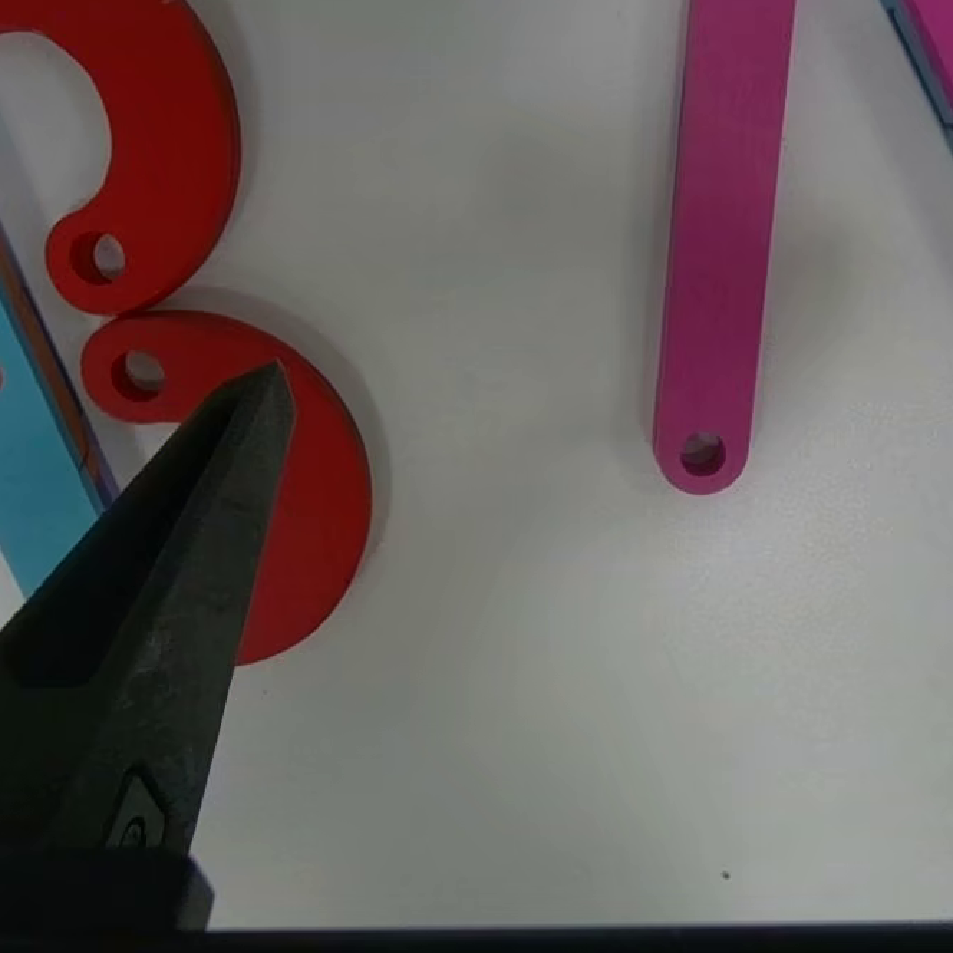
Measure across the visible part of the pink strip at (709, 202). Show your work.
Actual size ≈ 1.8 cm
Endpoints: (673, 199), (773, 209)
Apparent size = sqrt((773 - 673)^2 + (209 - 199)^2) = 100 px
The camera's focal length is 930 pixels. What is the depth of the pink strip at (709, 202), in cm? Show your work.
Depth = focal length * actual size / apparent size = 930 * 1.8 / 100 = 16.7 cm
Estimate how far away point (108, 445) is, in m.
0.182
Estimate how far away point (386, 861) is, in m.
0.208
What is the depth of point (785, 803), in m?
0.208
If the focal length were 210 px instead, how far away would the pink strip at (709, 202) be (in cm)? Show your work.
Depth = focal length * actual size / apparent size = 210 * 1.8 / 100 = 3.8 cm
